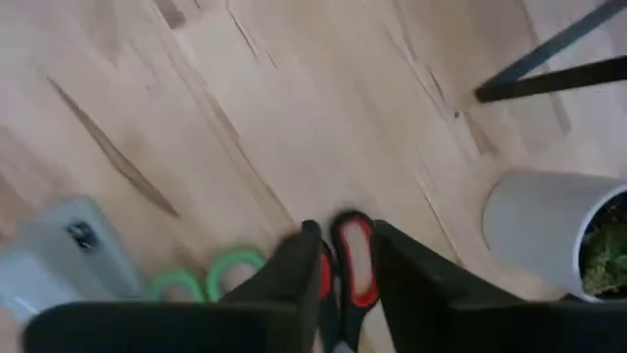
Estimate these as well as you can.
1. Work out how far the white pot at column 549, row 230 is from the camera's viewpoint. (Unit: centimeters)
~18.9 centimeters
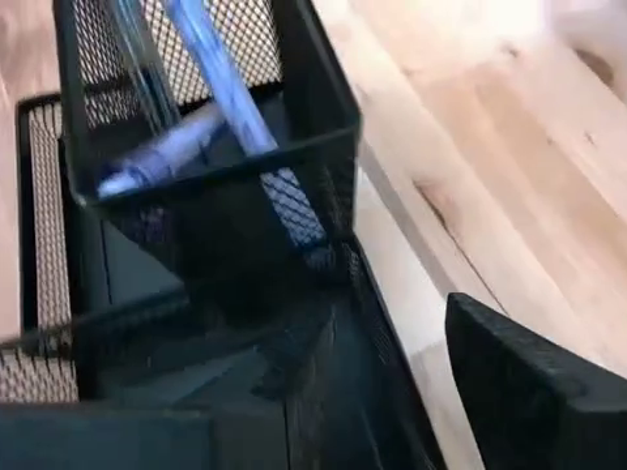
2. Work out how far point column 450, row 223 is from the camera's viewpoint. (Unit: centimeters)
~17.7 centimeters
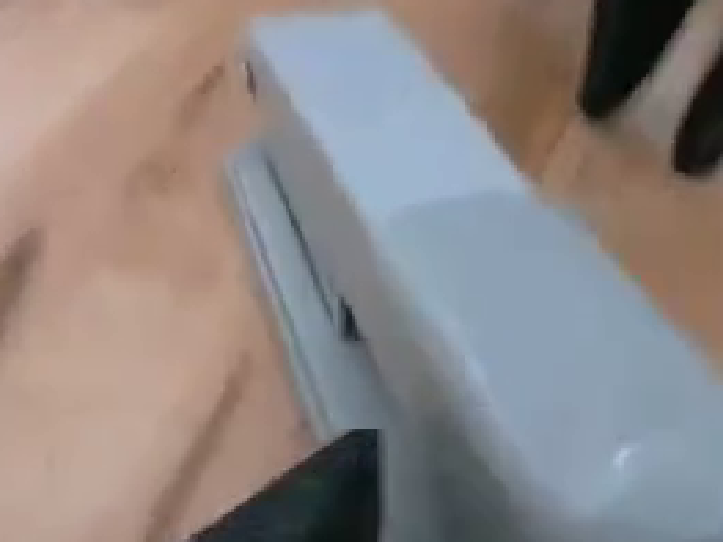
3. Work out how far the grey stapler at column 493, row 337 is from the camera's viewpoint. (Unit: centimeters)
~9.2 centimeters
